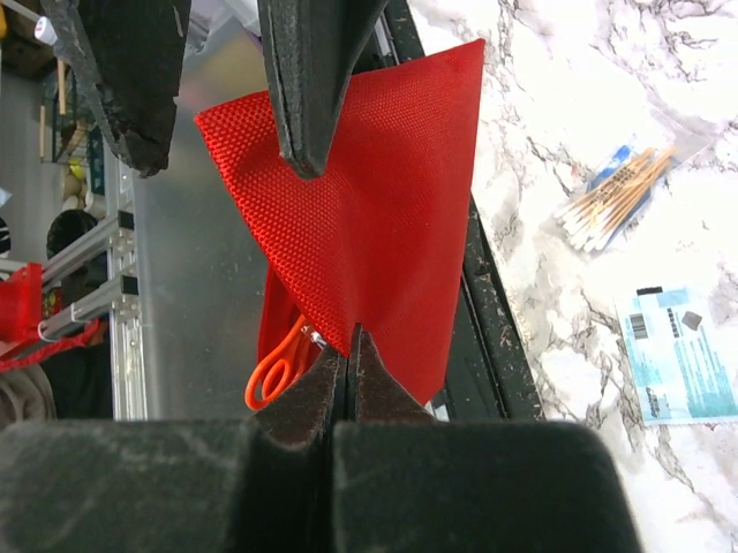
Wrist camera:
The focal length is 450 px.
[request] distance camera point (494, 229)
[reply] 42.2 cm
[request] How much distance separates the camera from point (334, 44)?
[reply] 9.5 cm
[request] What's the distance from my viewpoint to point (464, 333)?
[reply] 42.2 cm
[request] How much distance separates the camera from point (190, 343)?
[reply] 62.9 cm
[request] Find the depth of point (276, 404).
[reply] 8.6 cm
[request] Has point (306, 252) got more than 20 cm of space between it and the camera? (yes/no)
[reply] no
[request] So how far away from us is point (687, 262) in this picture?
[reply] 33.6 cm
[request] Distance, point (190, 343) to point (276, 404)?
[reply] 59.5 cm
